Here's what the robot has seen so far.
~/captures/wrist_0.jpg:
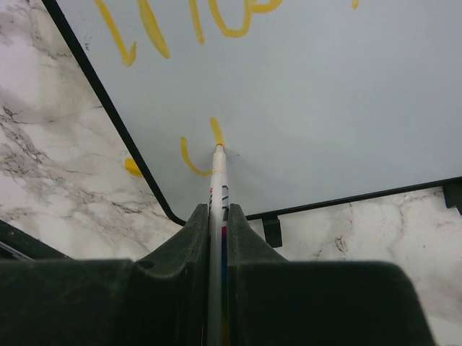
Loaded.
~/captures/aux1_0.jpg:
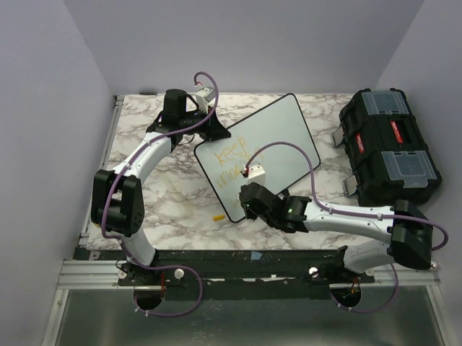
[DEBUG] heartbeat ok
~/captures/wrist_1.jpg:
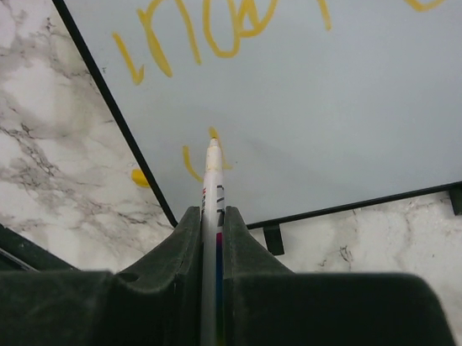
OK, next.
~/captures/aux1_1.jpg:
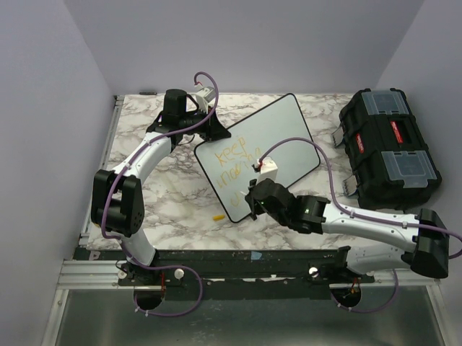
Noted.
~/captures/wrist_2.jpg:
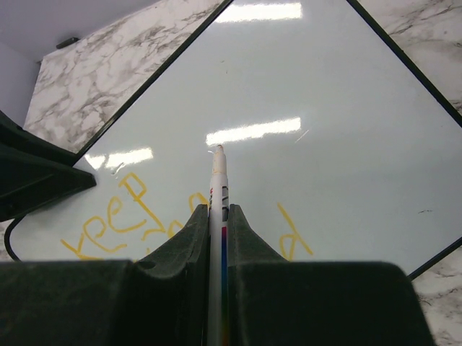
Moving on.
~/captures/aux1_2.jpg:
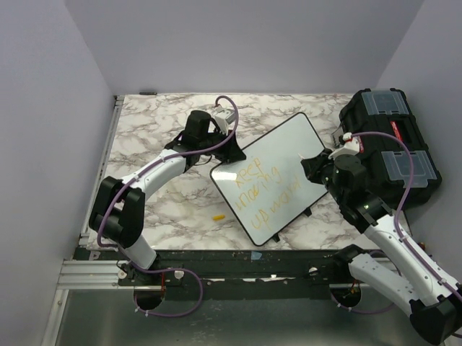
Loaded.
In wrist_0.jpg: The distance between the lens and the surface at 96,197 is 26.8 centimetres.
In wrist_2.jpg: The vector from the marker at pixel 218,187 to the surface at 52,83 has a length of 76.1 centimetres.
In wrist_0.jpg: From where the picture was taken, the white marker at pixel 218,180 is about 15.4 centimetres away.
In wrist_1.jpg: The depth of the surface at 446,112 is 21.1 centimetres.
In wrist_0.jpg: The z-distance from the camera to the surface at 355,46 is 14.5 centimetres.
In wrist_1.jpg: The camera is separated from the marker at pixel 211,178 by 15.4 centimetres.
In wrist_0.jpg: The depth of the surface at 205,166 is 19.3 centimetres.
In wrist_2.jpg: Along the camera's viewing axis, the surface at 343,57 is 24.3 centimetres out.
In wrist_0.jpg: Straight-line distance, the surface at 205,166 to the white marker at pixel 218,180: 4.1 centimetres.
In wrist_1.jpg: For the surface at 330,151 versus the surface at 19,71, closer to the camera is the surface at 330,151.
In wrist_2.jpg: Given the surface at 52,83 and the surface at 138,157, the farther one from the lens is the surface at 52,83.
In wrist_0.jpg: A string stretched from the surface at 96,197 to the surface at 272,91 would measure 19.9 centimetres.
